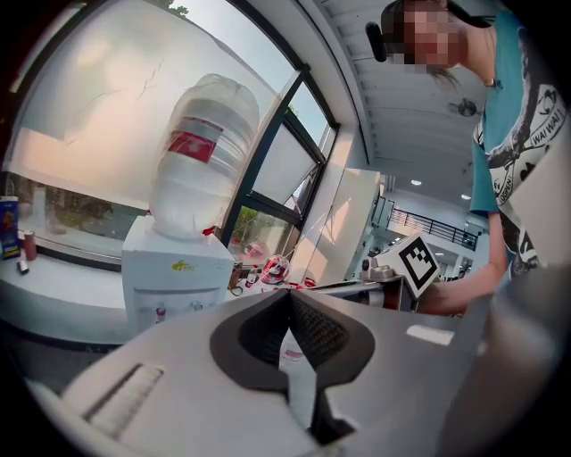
| depth reading for the dispenser located at <174, 286> (m) | 0.26 |
| closer: the point at <363, 172> or the point at <305, 181> | point at <363, 172> |
| farther one between the point at <343, 109> and the point at <192, 167> | point at <343, 109> |
| foreground pick, the point at <266, 270> vs the point at <376, 134> | point at <266, 270> |
| dist the point at <363, 172> to the dispenser located at <174, 286> (m) | 1.70 |
| depth of the point at <302, 203> (m) | 1.62 |
